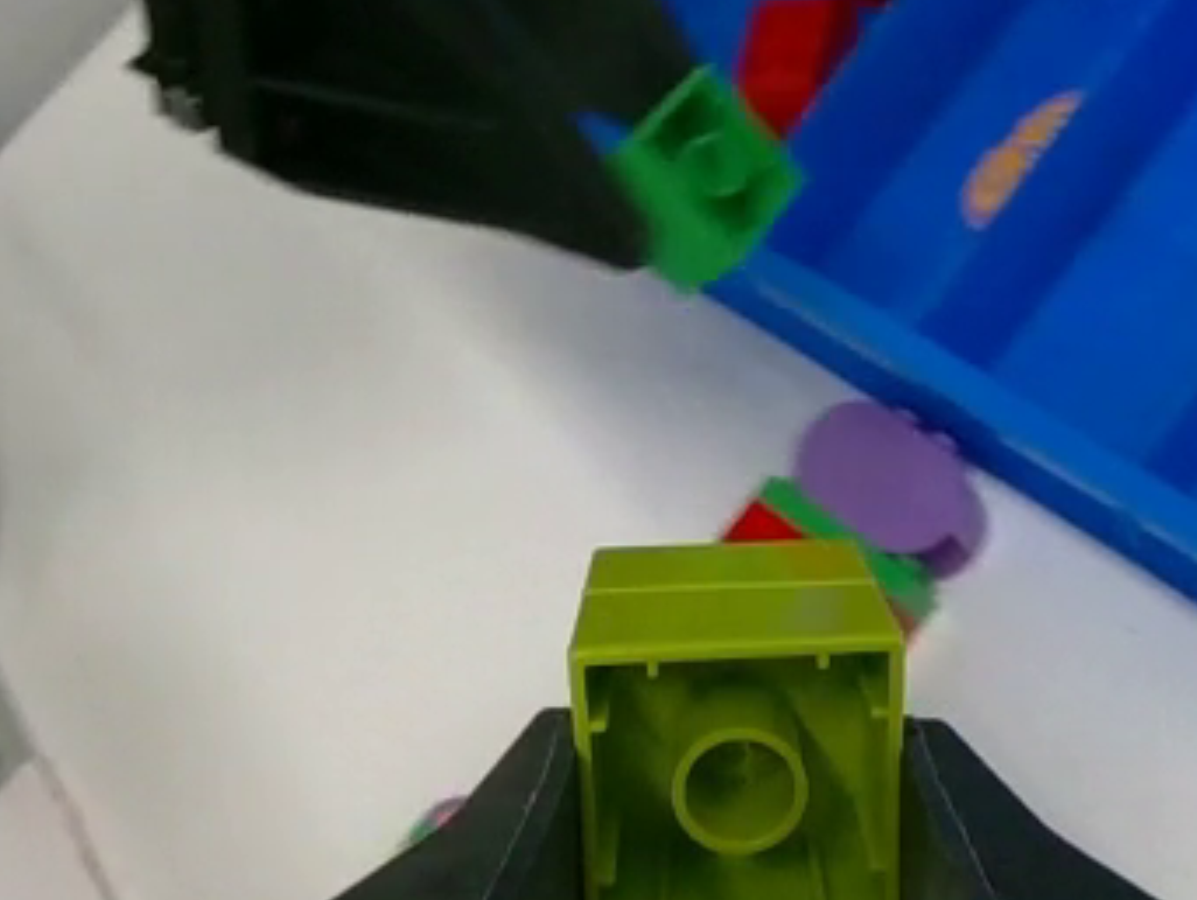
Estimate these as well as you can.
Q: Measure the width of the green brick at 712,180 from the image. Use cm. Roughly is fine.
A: 3 cm
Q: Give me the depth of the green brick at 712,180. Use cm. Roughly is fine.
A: 28 cm
